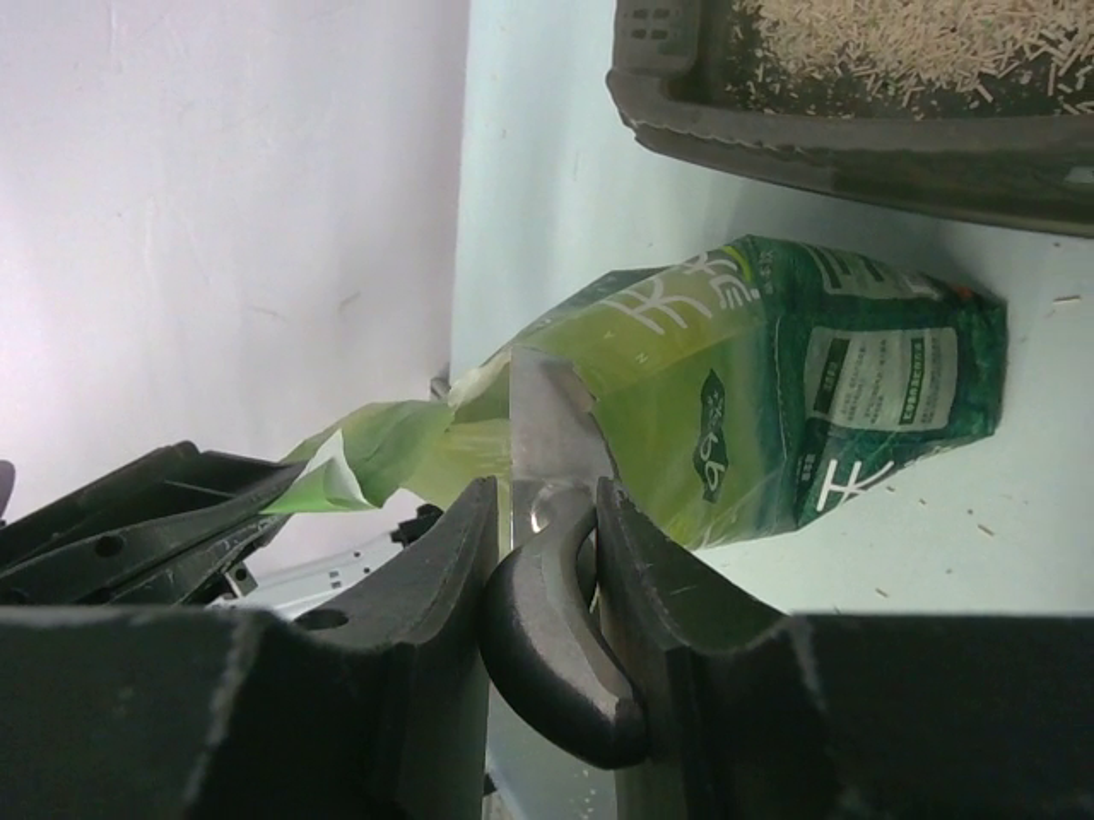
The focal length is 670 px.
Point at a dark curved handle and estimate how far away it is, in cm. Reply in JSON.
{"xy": [549, 658], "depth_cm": 8.9}
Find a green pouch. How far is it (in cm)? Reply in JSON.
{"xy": [770, 376], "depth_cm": 28.6}
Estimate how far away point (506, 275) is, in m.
0.738
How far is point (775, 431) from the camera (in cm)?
29.5
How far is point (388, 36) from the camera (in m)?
0.710
